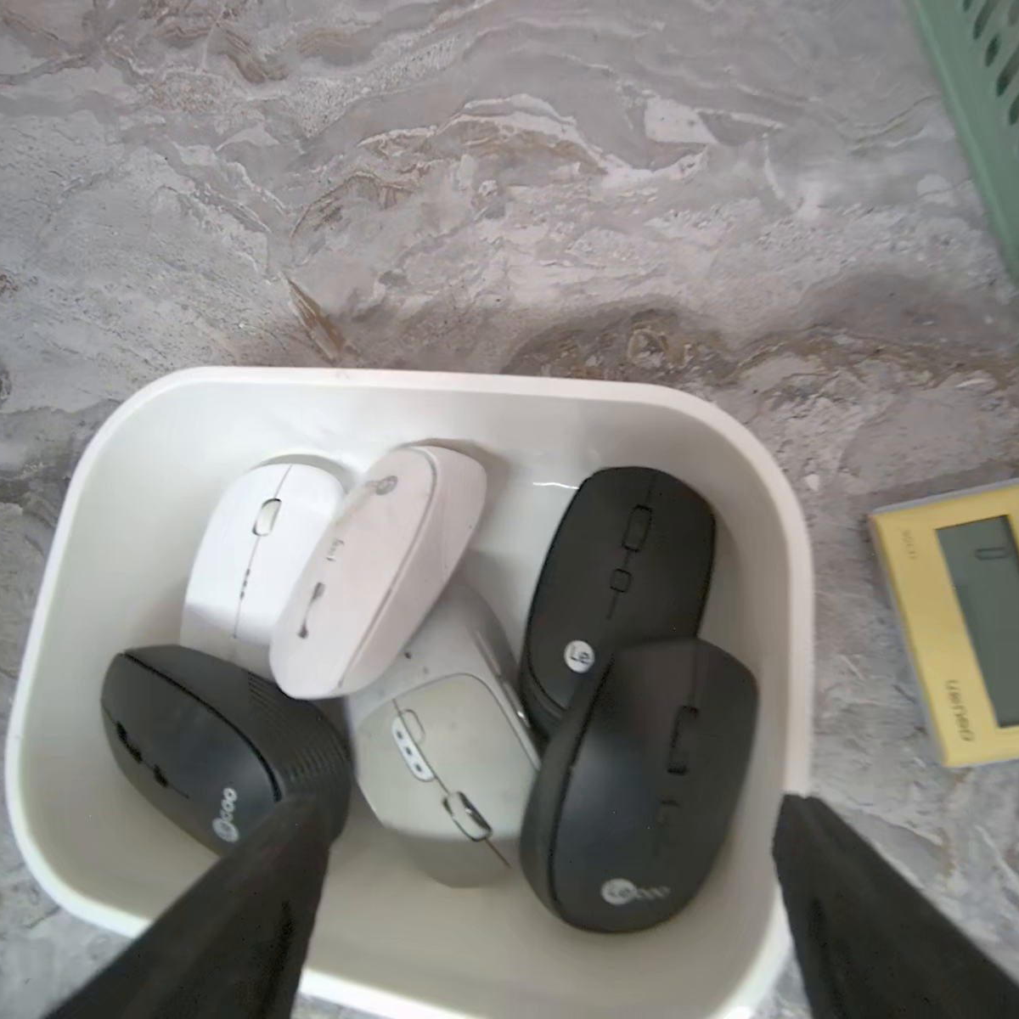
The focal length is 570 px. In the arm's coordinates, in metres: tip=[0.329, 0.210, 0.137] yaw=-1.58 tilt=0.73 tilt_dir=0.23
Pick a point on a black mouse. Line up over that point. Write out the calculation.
Black mouse: pixel (629, 808)
Where the gripper would land: (609, 757)
Offset right in the image ≈ 0.004 m
Offset up in the image ≈ -0.013 m
Image right, in the arm's axes = (cos(yaw), sin(yaw)) = (cos(-1.58), sin(-1.58)) = (-0.009, -1.000)
Image up, in the arm's axes = (-sin(yaw), cos(yaw)) = (1.000, -0.009)
Move = offset right × image right + offset up × image up = 0.004 × (-0.009, -1.000) + (-0.013) × (1.000, -0.009) = (-0.013, -0.004) m
Target = tip + move = (0.329, 0.210) + (-0.013, -0.004) = (0.316, 0.206) m
Distance to move = √((-0.013)² + (-0.004)²) = 0.014 m
Lined up already (within 0.02 m)? 0.014 < 0.02, so yes
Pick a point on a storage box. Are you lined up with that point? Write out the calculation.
Storage box: pixel (414, 946)
Where the gripper would land: (609, 757)
Offset right in the image ≈ -0.062 m
Offset up in the image ≈ -0.054 m
Image right, in the arm's axes = (cos(yaw), sin(yaw)) = (cos(-1.58), sin(-1.58)) = (-0.009, -1.000)
Image up, in the arm's axes = (-sin(yaw), cos(yaw)) = (1.000, -0.009)
Move = offset right × image right + offset up × image up = -0.062 × (-0.009, -1.000) + (-0.054) × (1.000, -0.009) = (-0.053, 0.062) m
Target = tip + move = (0.329, 0.210) + (-0.053, 0.062) = (0.276, 0.272) m
Distance to move = √((-0.053)² + 0.062²) = 0.082 m
Lined up (within 0.02 m)? 0.082 ≥ 0.02, so no
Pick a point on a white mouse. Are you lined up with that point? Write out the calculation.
White mouse: pixel (397, 536)
Where the gripper would land: (609, 757)
Offset right in the image ≈ -0.070 m
Offset up in the image ≈ 0.061 m
Image right, in the arm's axes = (cos(yaw), sin(yaw)) = (cos(-1.58), sin(-1.58)) = (-0.009, -1.000)
Image up, in the arm's axes = (-sin(yaw), cos(yaw)) = (1.000, -0.009)
Move = offset right × image right + offset up × image up = -0.070 × (-0.009, -1.000) + 0.061 × (1.000, -0.009) = (0.062, 0.069) m
Target = tip + move = (0.329, 0.210) + (0.062, 0.069) = (0.391, 0.279) m
Distance to move = √(0.062² + 0.069²) = 0.093 m
Lined up (within 0.02 m)? 0.093 ≥ 0.02, so no
